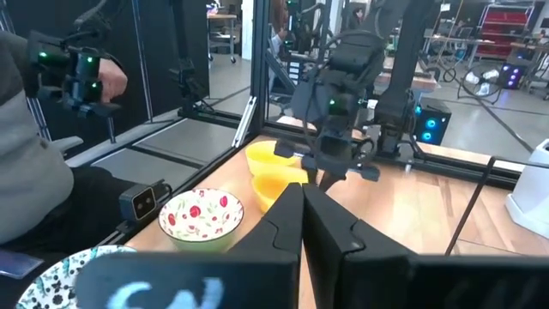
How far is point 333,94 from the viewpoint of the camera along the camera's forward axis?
40.8 centimetres

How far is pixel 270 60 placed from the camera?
0.75 metres

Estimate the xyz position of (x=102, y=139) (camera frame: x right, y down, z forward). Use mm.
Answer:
(-1561, -117, 2534)

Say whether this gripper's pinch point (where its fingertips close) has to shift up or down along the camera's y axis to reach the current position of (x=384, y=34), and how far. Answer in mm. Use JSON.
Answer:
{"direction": "up", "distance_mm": 214}

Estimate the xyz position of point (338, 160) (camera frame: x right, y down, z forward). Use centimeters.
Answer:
(10.2, 1.2, 43.5)

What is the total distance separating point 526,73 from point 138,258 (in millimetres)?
5291

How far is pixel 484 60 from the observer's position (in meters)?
4.03

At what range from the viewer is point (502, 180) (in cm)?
64.6

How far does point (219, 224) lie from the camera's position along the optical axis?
470 millimetres

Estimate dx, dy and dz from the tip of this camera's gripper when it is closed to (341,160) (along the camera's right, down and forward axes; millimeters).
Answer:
(96, -5, 325)

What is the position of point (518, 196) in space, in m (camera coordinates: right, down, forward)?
(0.483, 0.086, 0.543)

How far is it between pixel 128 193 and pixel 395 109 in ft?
1.93

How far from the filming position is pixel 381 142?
28.03 inches

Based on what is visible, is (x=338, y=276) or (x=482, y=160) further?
(x=482, y=160)

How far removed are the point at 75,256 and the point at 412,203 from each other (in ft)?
1.91

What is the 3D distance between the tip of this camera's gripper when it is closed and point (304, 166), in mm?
394

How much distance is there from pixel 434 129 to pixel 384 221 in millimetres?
2127

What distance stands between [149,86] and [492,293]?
10.572 ft

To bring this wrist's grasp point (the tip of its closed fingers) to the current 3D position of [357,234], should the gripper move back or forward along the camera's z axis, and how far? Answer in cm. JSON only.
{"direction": "back", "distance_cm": 4.4}

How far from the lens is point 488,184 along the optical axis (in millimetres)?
660

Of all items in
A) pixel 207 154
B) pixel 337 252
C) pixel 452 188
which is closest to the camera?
pixel 337 252

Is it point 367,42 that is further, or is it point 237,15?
point 237,15

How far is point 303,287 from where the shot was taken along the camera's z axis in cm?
38.2

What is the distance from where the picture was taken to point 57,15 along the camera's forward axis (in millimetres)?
1926

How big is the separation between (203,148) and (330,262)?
8.383ft

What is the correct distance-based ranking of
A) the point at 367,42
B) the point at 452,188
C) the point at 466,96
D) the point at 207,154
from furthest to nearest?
the point at 466,96
the point at 207,154
the point at 452,188
the point at 367,42

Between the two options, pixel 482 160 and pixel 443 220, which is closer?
pixel 443 220
